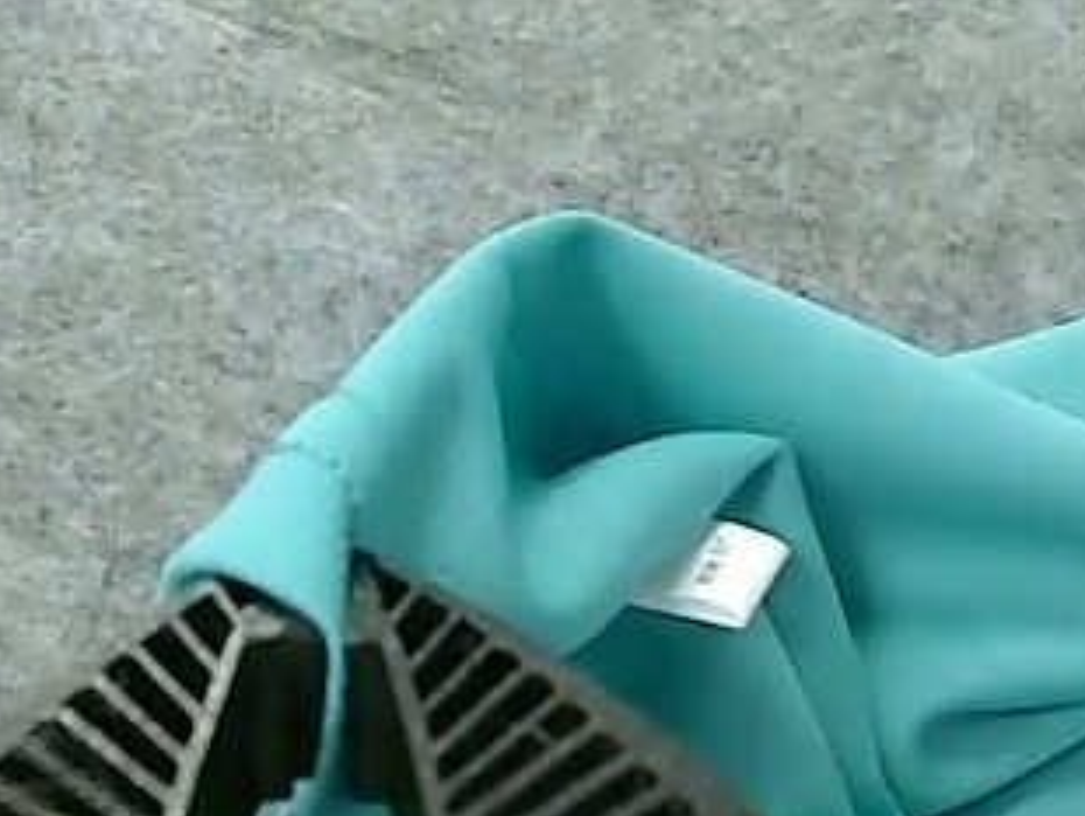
Whats the length of the small white label seen at (715, 579)
[millimetres]
14 mm.
What distance separates the small white label seen at (715, 579) from the camera (millimetres)?
174 mm.
